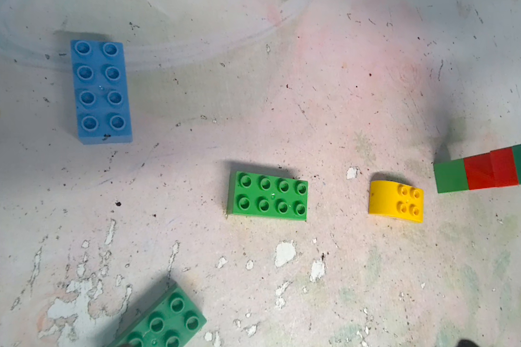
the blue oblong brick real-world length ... 0.07 m
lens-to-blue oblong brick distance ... 0.22 m
